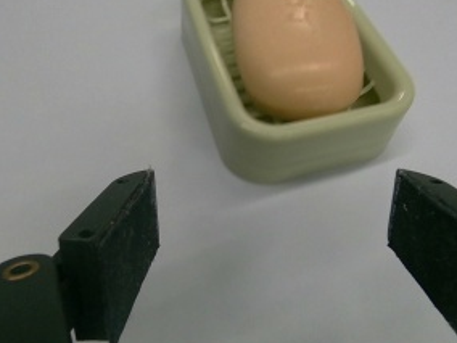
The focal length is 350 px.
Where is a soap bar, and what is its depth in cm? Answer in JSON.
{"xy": [295, 31], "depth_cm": 14.5}
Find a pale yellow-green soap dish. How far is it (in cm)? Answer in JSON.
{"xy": [272, 152], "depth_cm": 14.0}
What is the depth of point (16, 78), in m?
0.181
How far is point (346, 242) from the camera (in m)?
0.142
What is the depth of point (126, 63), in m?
0.190
